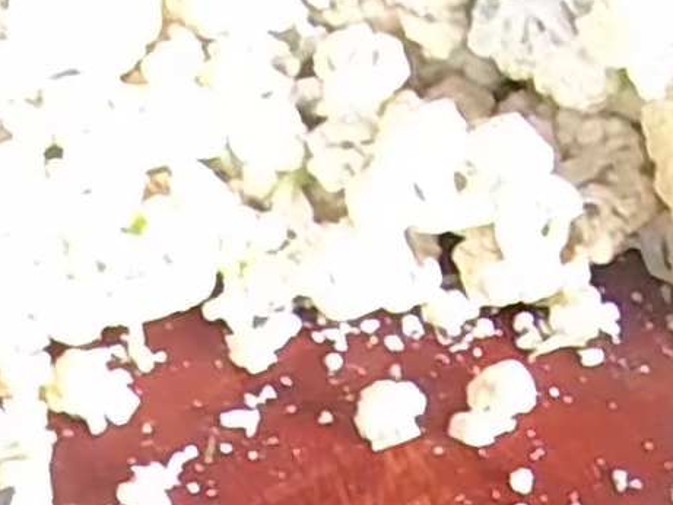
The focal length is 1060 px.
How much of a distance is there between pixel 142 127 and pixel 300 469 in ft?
0.793

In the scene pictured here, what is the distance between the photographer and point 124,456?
63.7 centimetres

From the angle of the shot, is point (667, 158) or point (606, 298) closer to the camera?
point (667, 158)

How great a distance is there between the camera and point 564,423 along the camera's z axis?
650mm

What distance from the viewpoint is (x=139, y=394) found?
66.9cm

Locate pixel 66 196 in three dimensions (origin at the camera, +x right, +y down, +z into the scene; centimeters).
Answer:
(-17.6, -3.7, 69.2)

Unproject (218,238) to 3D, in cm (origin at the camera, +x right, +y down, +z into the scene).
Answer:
(-7.8, -0.9, 69.8)

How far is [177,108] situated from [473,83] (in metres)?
0.207

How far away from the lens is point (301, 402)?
2.173ft

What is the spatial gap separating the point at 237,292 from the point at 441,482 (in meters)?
0.186

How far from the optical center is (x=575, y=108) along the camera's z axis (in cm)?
68.8

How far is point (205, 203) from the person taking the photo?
69.8cm

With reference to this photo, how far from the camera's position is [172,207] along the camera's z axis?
0.697 metres

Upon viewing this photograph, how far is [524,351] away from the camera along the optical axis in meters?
0.692

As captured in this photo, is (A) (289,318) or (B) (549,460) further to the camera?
(A) (289,318)

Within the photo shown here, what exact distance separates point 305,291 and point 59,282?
0.161 metres

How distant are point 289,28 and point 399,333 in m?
0.224

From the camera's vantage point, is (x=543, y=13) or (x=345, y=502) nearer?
(x=345, y=502)

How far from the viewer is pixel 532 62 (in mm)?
692

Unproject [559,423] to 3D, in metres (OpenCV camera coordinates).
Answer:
(0.138, 0.106, 0.650)

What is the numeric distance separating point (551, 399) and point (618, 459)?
2.27 inches
